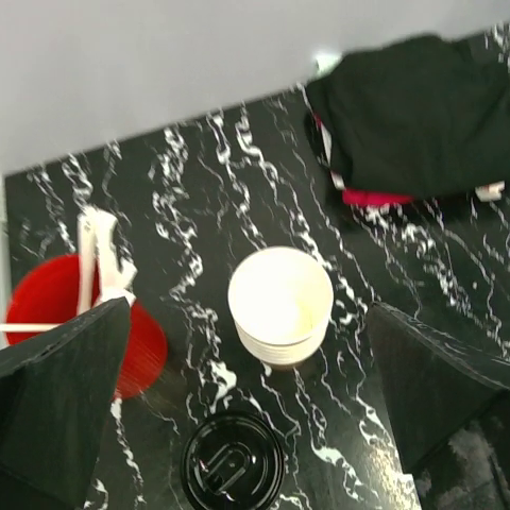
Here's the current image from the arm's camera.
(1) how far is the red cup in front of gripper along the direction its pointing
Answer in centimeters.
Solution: around 15.0 centimeters
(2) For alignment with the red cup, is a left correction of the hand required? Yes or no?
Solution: yes
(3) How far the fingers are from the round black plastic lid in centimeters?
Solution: around 27.0 centimeters
